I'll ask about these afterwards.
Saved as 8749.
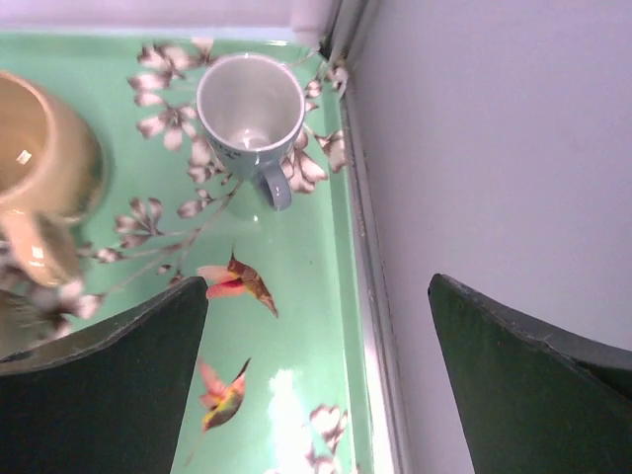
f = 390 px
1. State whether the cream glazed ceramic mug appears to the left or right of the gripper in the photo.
left
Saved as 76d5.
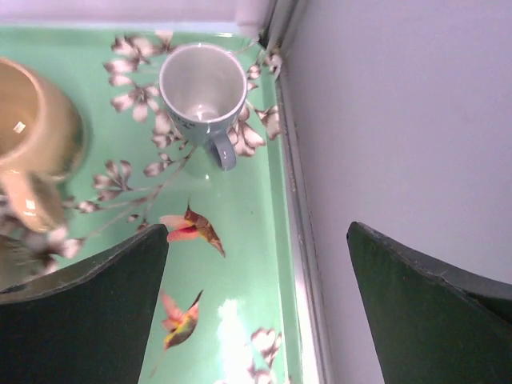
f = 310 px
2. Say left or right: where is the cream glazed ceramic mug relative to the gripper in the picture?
left
